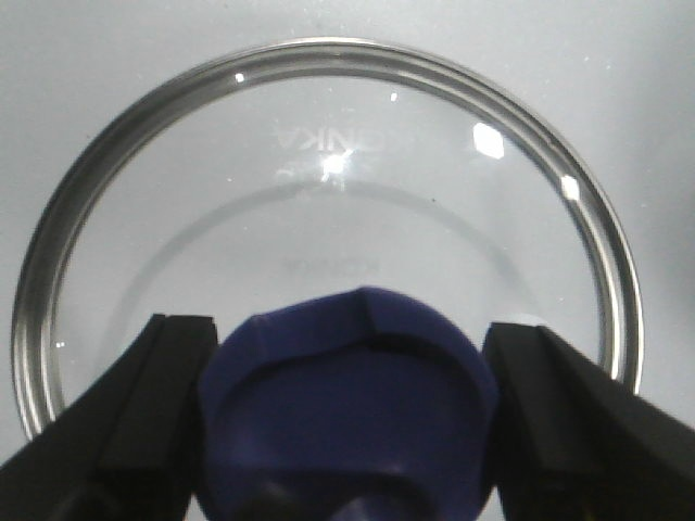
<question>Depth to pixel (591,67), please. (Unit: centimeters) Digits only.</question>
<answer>19.6</answer>
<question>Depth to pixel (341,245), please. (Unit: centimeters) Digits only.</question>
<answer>19.8</answer>
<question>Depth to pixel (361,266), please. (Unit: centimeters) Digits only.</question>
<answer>19.8</answer>
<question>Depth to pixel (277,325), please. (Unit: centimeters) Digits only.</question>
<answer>8.8</answer>
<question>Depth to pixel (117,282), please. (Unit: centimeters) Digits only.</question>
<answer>19.7</answer>
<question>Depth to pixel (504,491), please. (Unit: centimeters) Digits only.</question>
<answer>8.7</answer>
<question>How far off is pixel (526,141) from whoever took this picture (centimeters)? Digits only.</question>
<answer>14.6</answer>
